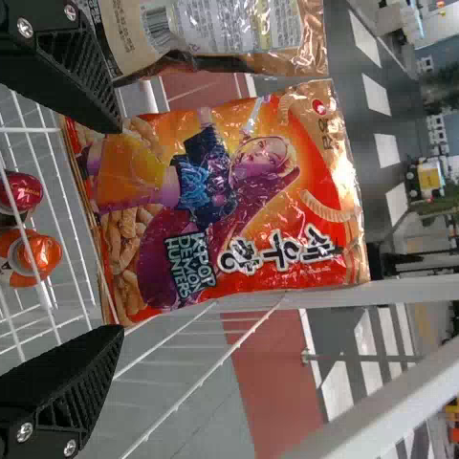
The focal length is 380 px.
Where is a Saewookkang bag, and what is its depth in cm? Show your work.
Location: (229, 198)
Opposite edges: (90, 223), (355, 175)
Apparent size = sqrt((355 - 90)^2 + (223 - 175)^2) = 269 px
Physical size: about 20.5 cm
Distance from the camera = focal length * physical size / apparent size = 380 * 20.5 / 269 = 29.0 cm
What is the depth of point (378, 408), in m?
0.15
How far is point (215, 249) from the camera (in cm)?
28.5
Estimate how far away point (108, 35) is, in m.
0.26
